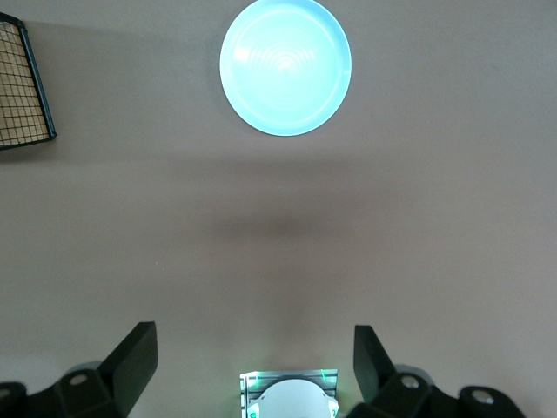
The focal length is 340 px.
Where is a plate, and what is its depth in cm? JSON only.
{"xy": [285, 52], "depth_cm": 47.2}
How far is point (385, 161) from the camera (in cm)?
53.5
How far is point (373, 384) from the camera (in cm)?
11.8
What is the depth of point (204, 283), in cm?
58.6
